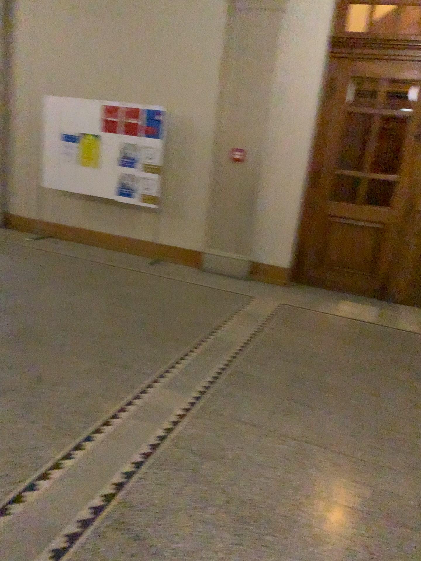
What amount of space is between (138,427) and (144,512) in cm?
61

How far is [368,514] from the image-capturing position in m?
2.03

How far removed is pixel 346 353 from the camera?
387cm

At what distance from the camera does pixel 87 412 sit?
2551 millimetres

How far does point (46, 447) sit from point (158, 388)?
847 mm

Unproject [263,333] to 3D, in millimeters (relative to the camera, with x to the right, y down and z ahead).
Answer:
(466, 513, 4051)

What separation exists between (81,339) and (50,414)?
1.02 metres

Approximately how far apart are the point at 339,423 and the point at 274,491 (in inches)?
32.5

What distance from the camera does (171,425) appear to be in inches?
100

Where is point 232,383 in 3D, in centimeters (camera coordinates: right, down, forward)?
(15, 73, 310)

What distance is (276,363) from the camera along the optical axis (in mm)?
3473

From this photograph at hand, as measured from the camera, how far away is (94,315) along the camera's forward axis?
157 inches

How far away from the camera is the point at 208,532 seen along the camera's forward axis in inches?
71.9

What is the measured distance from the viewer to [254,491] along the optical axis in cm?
209

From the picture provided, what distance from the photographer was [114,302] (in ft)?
14.3

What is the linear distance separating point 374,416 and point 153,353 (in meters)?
1.57

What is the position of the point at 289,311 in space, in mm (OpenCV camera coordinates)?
(813, 376, 4734)

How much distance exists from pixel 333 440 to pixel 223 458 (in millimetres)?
673
